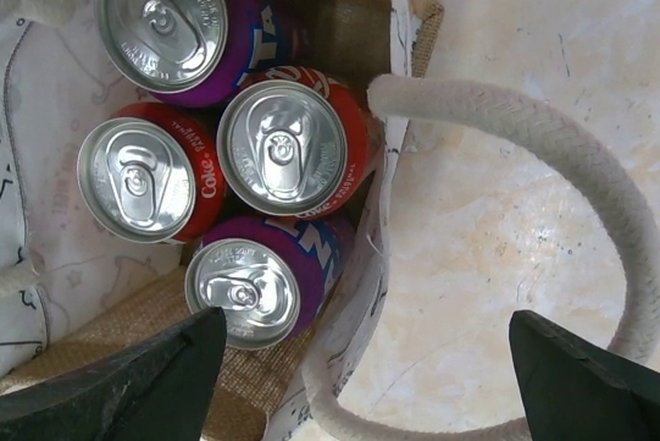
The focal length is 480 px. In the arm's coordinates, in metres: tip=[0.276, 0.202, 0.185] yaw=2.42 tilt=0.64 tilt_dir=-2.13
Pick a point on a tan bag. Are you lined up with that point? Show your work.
Tan bag: at (336, 11)
Spot straight below the gripper: (381, 283)
Offset right in the image ≈ -0.041 m
Offset up in the image ≈ 0.125 m
Image right, in the arm's axes = (cos(yaw), sin(yaw)) = (cos(2.42), sin(2.42)) = (-0.751, 0.661)
Image up, in the arm's axes = (-sin(yaw), cos(yaw)) = (-0.661, -0.751)
Move = offset right × image right + offset up × image up = -0.041 × (-0.751, 0.661) + 0.125 × (-0.661, -0.751) = (-0.052, -0.121) m
New position = tip + move = (0.276, 0.202) + (-0.052, -0.121) = (0.224, 0.081) m
Length of the move = √((-0.052)² + (-0.121)²) = 0.132 m
Lined up (within 0.02 m)? 0.132 ≥ 0.02, so no
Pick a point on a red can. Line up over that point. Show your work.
Red can: at (300, 144)
Spot straight below the gripper: (381, 283)
Offset right in the image ≈ -0.034 m
Offset up in the image ≈ 0.051 m
Image right, in the arm's axes = (cos(yaw), sin(yaw)) = (cos(2.42), sin(2.42)) = (-0.751, 0.661)
Image up, in the arm's axes = (-sin(yaw), cos(yaw)) = (-0.661, -0.751)
Move = offset right × image right + offset up × image up = -0.034 × (-0.751, 0.661) + 0.051 × (-0.661, -0.751) = (-0.008, -0.061) m
New position = tip + move = (0.276, 0.202) + (-0.008, -0.061) = (0.268, 0.141) m
Length of the move = √((-0.008)² + (-0.061)²) = 0.062 m
Lined up before moving (within 0.02 m)? 0.062 ≥ 0.02, so no
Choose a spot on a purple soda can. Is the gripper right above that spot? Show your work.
Purple soda can: at (187, 28)
Spot straight below the gripper: (381, 283)
Offset right in the image ≈ -0.077 m
Offset up in the image ≈ 0.095 m
Image right, in the arm's axes = (cos(yaw), sin(yaw)) = (cos(2.42), sin(2.42)) = (-0.751, 0.661)
Image up, in the arm's axes = (-sin(yaw), cos(yaw)) = (-0.661, -0.751)
Move = offset right × image right + offset up × image up = -0.077 × (-0.751, 0.661) + 0.095 × (-0.661, -0.751) = (-0.005, -0.122) m
New position = tip + move = (0.276, 0.202) + (-0.005, -0.122) = (0.271, 0.080) m
Length of the move = √((-0.005)² + (-0.122)²) = 0.122 m
Lined up (within 0.02 m)? 0.122 ≥ 0.02, so no
